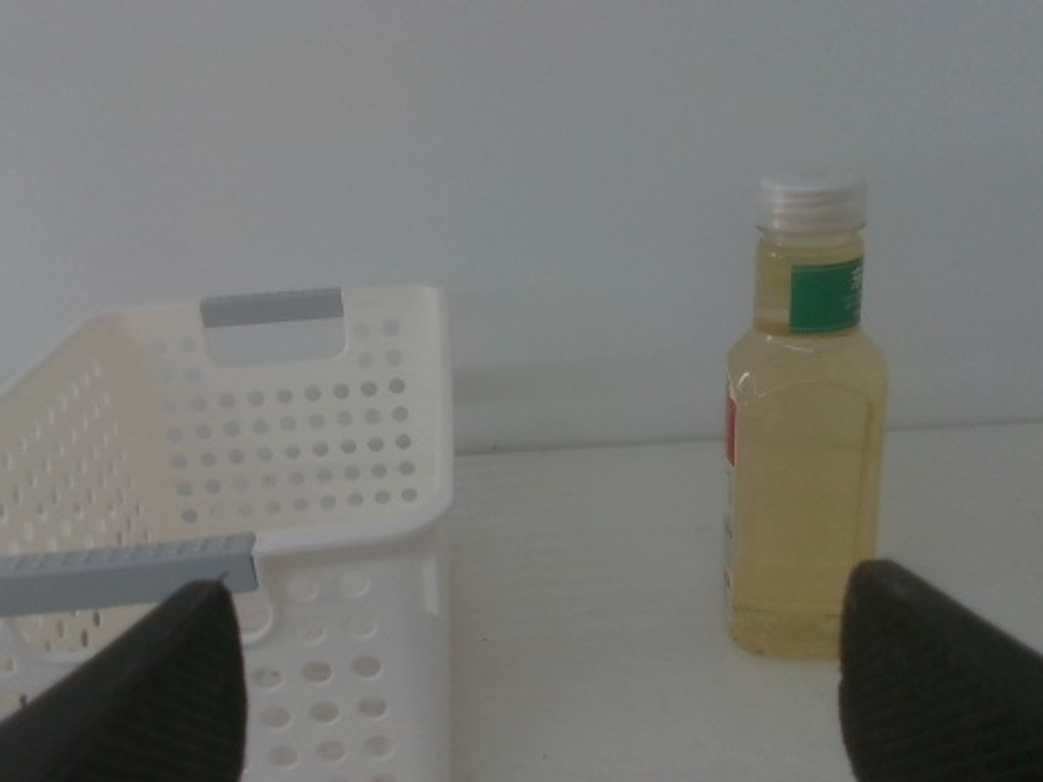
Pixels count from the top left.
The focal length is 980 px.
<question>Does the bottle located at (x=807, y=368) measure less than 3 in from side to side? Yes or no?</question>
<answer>Yes.</answer>
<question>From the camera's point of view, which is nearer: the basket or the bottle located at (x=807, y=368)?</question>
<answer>The bottle.</answer>
